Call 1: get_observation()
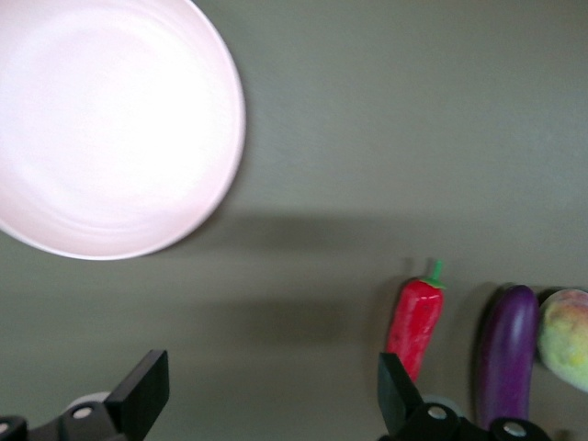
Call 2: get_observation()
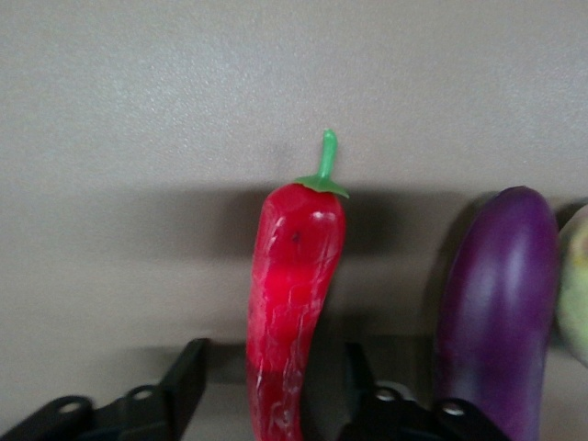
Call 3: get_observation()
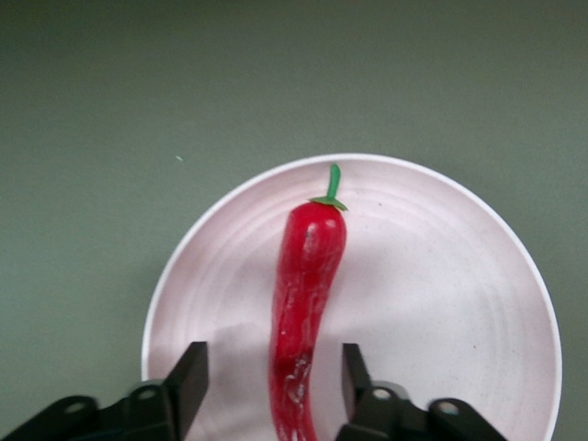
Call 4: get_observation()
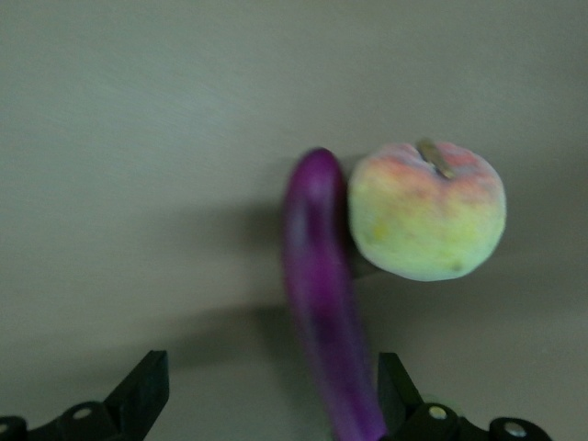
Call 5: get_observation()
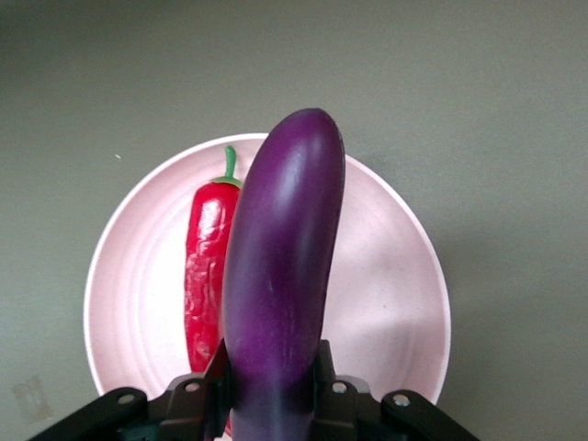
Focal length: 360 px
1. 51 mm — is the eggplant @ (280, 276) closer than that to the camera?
no
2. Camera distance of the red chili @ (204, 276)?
approximately 190 mm
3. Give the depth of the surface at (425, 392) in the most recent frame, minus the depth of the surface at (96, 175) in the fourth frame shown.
-29 mm
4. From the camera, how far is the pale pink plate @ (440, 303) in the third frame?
approximately 187 mm
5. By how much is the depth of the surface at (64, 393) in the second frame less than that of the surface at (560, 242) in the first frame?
152 mm
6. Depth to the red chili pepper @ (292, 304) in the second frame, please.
approximately 125 mm
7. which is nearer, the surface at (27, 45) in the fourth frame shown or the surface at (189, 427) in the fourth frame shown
the surface at (27, 45) in the fourth frame shown
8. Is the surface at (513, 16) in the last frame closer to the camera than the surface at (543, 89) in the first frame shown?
yes
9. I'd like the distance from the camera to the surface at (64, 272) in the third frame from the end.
approximately 194 mm
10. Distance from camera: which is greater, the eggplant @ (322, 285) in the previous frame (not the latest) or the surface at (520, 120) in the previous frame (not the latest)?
the surface at (520, 120) in the previous frame (not the latest)
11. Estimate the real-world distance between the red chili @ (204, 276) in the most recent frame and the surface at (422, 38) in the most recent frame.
approximately 181 mm
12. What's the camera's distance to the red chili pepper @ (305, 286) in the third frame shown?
approximately 167 mm
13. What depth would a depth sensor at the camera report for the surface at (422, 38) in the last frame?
approximately 201 mm
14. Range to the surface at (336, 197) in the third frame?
approximately 181 mm
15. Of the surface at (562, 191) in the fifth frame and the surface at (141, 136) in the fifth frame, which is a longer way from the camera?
the surface at (141, 136) in the fifth frame
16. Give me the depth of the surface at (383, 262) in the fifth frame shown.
approximately 193 mm
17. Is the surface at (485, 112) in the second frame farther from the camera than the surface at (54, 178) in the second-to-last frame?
no
